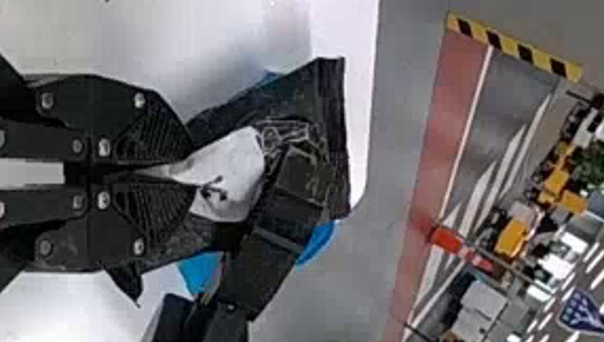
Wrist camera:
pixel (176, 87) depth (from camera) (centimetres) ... 44.5
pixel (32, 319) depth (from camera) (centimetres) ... 45.3
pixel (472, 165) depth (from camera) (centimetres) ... 480.4
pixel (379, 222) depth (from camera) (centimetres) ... 356.8
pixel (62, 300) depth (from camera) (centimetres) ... 46.9
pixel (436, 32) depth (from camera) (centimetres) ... 260.6
